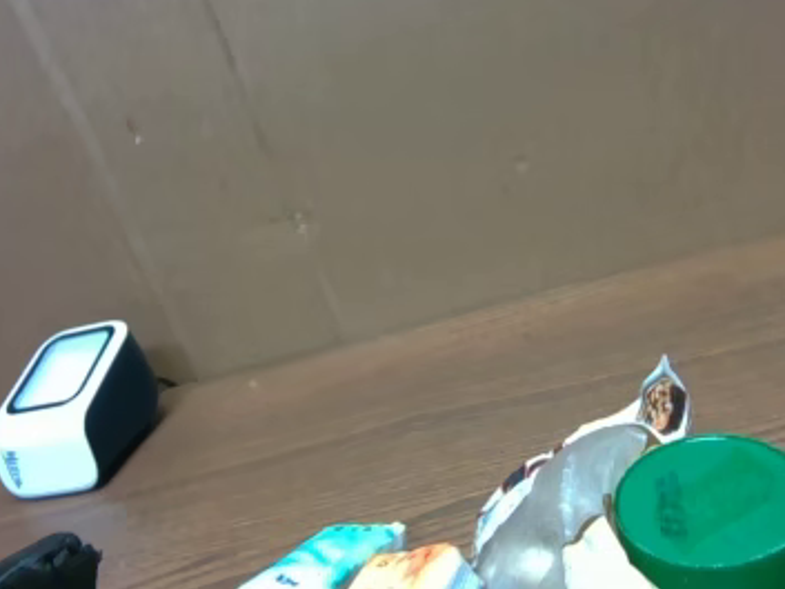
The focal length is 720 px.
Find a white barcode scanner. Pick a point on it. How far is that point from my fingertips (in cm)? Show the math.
Where the fingertips would meet: pixel (474, 575), depth ≈ 9.5 cm
White barcode scanner: pixel (74, 421), depth ≈ 51.8 cm
Forward = object depth − fingertip depth = 51.8 − 9.5 = 42.3 cm
Right of the fingertips ≈ -29.0 cm
Down from the fingertips ≈ 4.5 cm
Straight-line distance = √(forward² + right² + down²) = √(42.3² + (-29.0)² + 4.5²) = 51.5 cm
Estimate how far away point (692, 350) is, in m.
0.480
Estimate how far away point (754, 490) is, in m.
0.239
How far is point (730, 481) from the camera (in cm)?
24.6
